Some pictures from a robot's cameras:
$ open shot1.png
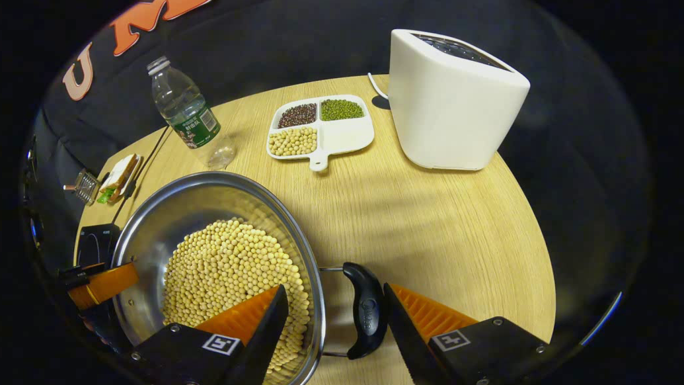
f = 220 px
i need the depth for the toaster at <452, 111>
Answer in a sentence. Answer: It's 166 millimeters away.
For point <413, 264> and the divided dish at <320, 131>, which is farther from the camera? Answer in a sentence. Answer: I'd go with the divided dish at <320, 131>.
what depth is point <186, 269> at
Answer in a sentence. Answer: Its depth is about 196 millimeters.
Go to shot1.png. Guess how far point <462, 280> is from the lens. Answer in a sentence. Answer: I'd say 169 millimeters.
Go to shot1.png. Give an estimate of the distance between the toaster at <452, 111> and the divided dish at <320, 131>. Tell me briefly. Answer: Close to 186 millimeters.
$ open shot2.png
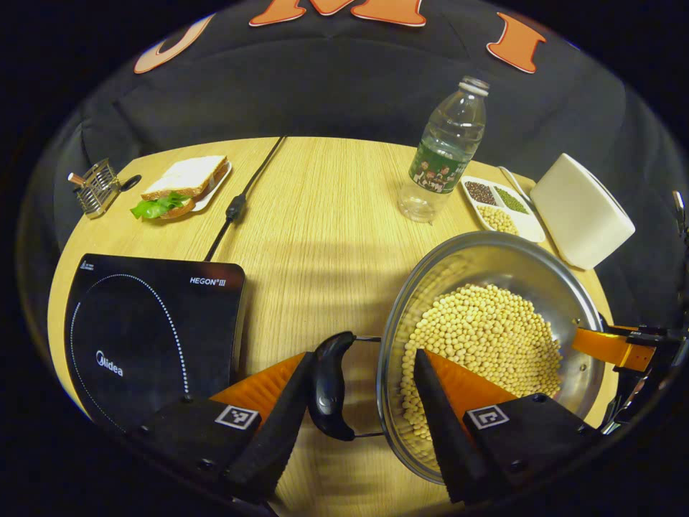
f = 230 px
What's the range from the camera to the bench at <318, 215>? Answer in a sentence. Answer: The depth is 279 millimeters.
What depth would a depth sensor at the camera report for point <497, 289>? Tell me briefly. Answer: 209 millimeters or so.
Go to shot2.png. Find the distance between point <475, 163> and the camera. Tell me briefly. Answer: 437 millimeters.
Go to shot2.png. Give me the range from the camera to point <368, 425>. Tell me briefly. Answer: Roughly 146 millimeters.
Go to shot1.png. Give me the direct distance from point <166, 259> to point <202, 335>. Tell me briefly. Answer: ~229 millimeters
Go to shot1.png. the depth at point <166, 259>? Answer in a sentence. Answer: Its depth is about 199 millimeters.
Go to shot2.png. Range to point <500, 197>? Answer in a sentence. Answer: I'd say 321 millimeters.
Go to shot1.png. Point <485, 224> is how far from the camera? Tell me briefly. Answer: Around 200 millimeters.
